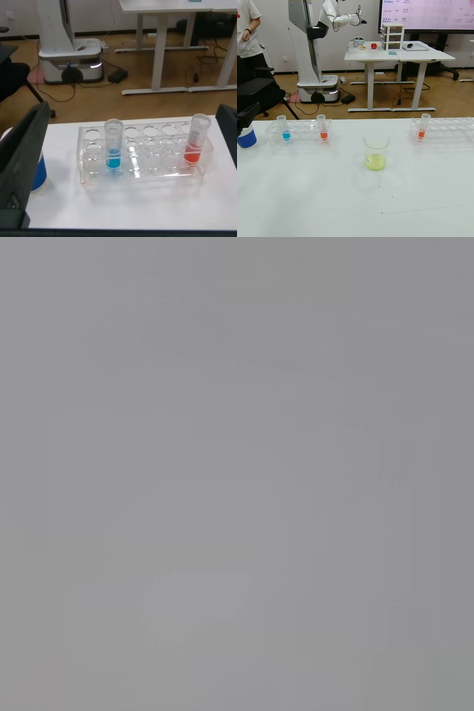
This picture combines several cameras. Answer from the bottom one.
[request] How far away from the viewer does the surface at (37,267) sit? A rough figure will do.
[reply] 37 centimetres.
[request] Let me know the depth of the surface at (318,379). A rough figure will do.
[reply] 35 centimetres.
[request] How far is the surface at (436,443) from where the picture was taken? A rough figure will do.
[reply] 34 centimetres.
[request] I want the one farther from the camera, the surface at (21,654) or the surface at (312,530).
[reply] The surface at (312,530).
